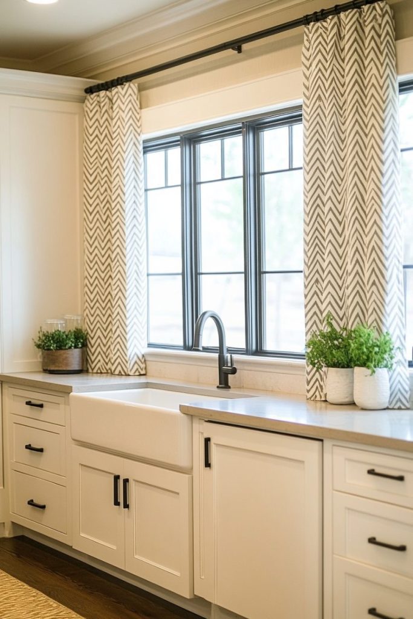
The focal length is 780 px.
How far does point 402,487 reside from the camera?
229 cm

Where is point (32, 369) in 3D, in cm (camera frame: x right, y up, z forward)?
(-100, -35, 446)

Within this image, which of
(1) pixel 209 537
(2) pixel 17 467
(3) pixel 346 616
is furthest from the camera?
(2) pixel 17 467

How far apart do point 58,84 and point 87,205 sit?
0.70 metres

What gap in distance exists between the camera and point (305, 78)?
3266mm

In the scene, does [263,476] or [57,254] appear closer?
[263,476]

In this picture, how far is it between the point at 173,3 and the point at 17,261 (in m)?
1.63

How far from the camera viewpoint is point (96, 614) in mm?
3158

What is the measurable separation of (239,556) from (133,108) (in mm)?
2506

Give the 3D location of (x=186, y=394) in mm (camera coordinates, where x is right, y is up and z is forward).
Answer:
(-98, -416, 3803)

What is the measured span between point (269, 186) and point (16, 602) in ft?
7.12

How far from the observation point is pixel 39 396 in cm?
400

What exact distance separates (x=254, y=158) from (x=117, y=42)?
1.19 metres

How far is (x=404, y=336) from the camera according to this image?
2988 mm

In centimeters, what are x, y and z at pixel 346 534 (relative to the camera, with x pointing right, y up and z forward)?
(44, -71, 244)

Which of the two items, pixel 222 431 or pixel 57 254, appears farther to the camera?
pixel 57 254

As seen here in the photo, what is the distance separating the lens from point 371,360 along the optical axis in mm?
2889

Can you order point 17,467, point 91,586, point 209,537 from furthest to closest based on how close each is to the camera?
point 17,467, point 91,586, point 209,537

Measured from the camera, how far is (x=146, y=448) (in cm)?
320

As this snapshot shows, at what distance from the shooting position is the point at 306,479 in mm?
2559

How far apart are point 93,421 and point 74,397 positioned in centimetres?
19

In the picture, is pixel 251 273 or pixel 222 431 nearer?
pixel 222 431

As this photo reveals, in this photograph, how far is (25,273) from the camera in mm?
4418
